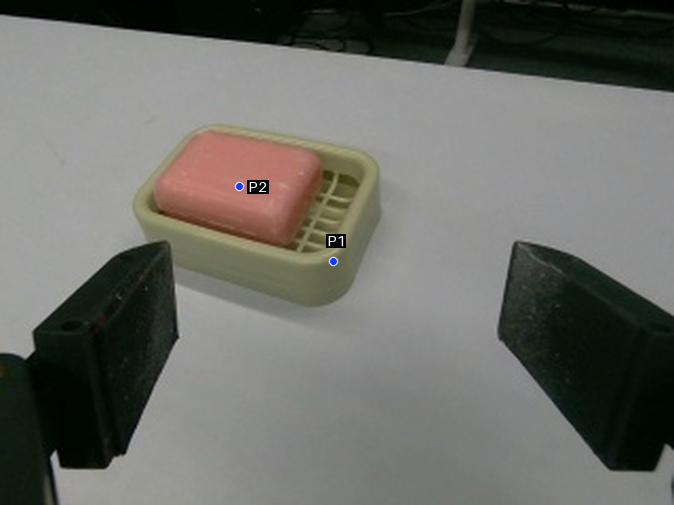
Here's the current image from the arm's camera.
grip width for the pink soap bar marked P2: 0.08 m
